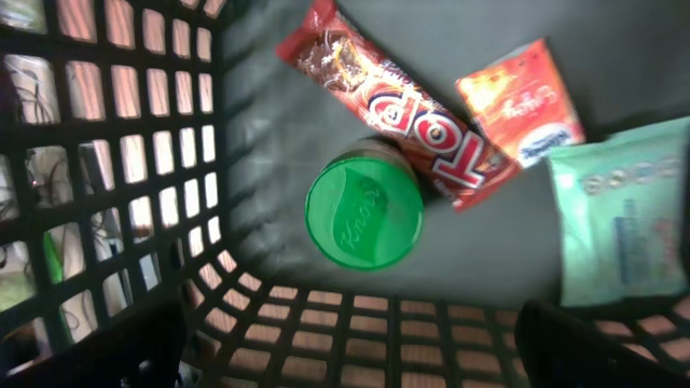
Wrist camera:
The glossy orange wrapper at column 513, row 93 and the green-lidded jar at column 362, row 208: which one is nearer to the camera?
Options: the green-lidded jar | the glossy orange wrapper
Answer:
the green-lidded jar
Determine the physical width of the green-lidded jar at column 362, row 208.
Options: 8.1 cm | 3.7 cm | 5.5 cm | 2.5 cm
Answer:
5.5 cm
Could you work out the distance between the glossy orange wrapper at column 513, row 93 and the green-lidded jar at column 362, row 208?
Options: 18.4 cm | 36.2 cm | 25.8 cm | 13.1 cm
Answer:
13.1 cm
